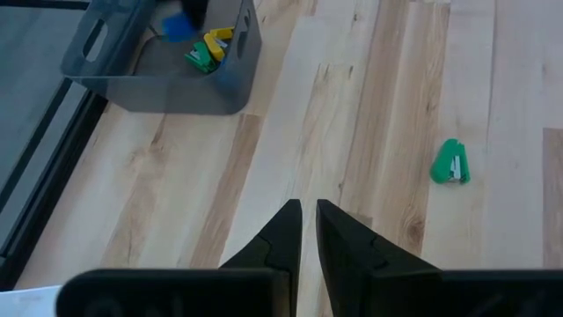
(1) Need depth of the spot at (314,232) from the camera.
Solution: Somewhere near 26.6 centimeters.
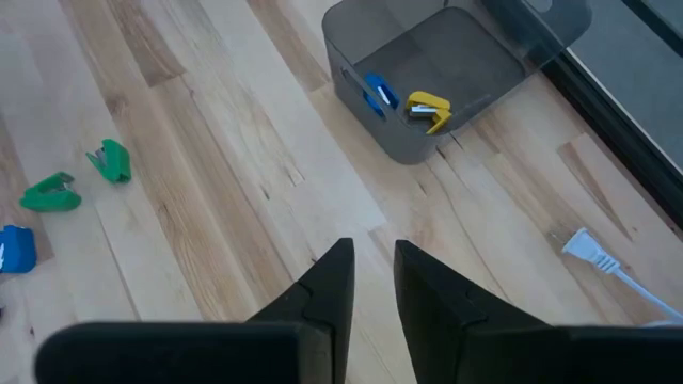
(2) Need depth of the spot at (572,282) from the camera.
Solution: Somewhere near 30.0 centimeters.
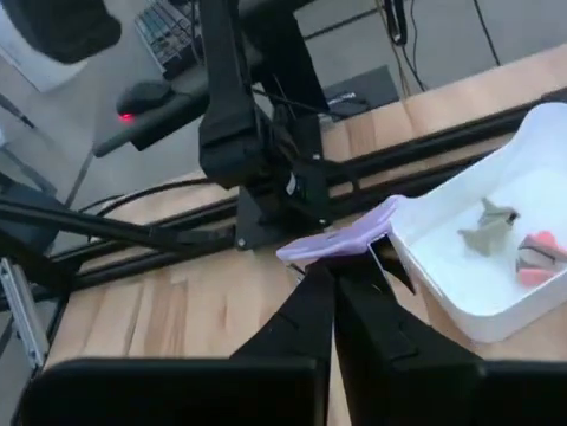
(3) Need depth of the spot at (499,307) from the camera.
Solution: Somewhere near 32.7 centimeters.
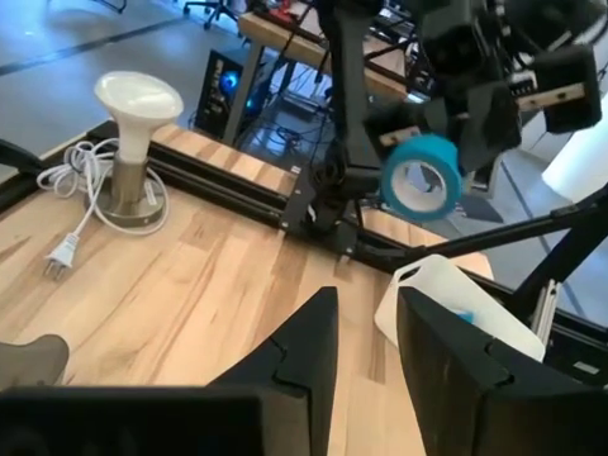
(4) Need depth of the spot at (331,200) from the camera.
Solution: Somewhere near 62.0 centimeters.
